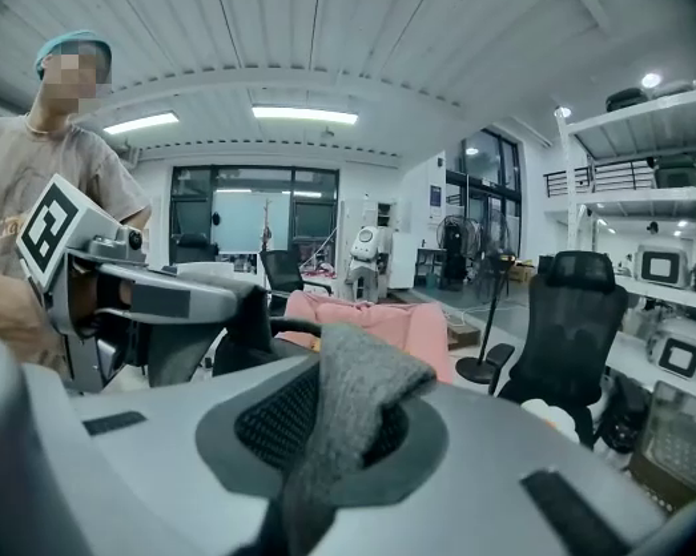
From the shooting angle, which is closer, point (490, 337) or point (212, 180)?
point (490, 337)

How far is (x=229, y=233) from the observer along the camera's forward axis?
370.9 centimetres

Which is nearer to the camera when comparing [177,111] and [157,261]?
[177,111]

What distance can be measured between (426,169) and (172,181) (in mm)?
5630

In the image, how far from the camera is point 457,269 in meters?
4.34

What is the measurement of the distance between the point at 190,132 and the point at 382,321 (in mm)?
4171

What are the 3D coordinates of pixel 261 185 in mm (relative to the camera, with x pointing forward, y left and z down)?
(3639, 1764, -1891)

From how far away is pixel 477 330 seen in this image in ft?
7.14

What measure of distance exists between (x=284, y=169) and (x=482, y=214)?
5107mm

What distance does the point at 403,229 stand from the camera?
398.9cm

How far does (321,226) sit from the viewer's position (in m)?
4.08

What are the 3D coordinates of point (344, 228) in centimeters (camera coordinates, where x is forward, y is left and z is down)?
(341.0, 6.2, -86.2)

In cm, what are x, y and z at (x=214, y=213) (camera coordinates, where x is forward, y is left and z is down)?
(354.2, 277.0, -131.7)

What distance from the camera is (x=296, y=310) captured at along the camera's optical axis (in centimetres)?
81.2

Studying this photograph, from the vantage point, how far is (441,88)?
5.332 ft

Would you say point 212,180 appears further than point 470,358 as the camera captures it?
Yes

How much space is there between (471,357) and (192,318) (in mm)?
2393

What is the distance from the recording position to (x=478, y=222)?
4.48 m

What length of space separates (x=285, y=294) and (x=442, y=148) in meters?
3.08

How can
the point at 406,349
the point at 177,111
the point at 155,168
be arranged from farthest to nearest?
the point at 155,168, the point at 177,111, the point at 406,349

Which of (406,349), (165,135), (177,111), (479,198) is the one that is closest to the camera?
(406,349)

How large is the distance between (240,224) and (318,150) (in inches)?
86.18

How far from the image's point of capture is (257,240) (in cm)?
386.1
